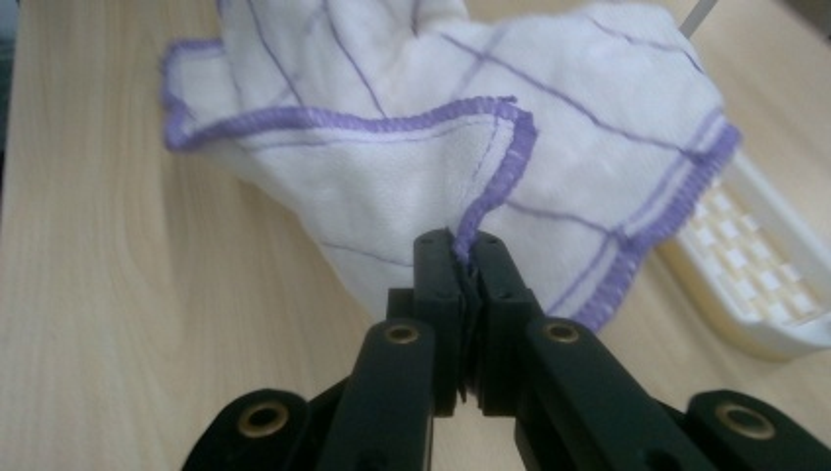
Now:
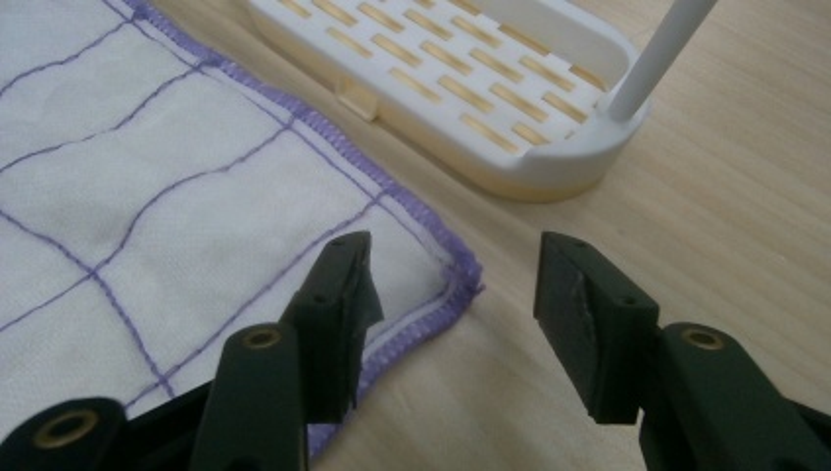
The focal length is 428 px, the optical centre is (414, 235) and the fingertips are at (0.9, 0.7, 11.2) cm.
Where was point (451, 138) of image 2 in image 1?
[710, 287]
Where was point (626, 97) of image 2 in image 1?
out of view
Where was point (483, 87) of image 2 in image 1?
[736, 264]
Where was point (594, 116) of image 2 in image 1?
[808, 319]
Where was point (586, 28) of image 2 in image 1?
[825, 263]
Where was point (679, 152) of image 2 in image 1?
out of view
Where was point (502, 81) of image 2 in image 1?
[749, 266]
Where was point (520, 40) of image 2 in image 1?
[768, 246]
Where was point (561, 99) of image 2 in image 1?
[787, 296]
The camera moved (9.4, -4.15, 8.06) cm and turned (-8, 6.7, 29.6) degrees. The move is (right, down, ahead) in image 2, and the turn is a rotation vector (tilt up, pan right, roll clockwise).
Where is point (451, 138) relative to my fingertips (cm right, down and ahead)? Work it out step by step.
Same point in image 1: (710, 287)
Lens distortion: small
Without the rotation = (710, 287) rotated by (8, -6.7, -29.6) degrees = (620, 96)
Disparity in x = 620 - 451 = 169 px
Pixels from centre = 620 - 414 = 206 px
Depth = (focal length * move right - pixels from centre * move ahead) / disparity = (428 * 9.4 - 206 * 8.06) / 169 = (4023.2 - 1660.36) / 169 = 2362.84 / 169 = 14.0 cm
Right of the camera = (x - centre x) * depth / focal length = (451 - 414) * 14.0 / 428 = 1.2 cm
Down from the camera = (y - centre y) * depth / focal length = (138 - 235) * 14.0 / 428 = -3.2 cm
From the fingertips = (right, down, depth) - fingertips = (1.2, -3.2, 14.0) - (0.9, 0.7, 11.2) = (0.3, -3.9, 2.8) cm
Is that point where the fingertips would close? no
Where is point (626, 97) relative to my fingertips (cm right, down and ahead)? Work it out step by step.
Same point in image 1: out of view, so can't triangulate
Estimated depth ~ 11.8 cm
Right of the camera = (x - centre x) * depth / focal length = (626 - 414) * 11.8 / 428 = 5.8 cm
Down from the camera = (y - centre y) * depth / focal length = (97 - 235) * 11.8 / 428 = -3.8 cm
From the fingertips = (right, down, depth) - fingertips = (5.8, -3.8, 11.8) - (0.9, 0.7, 11.2) = (4.9, -4.5, 0.6) cm
Is that point where the fingertips would close? no
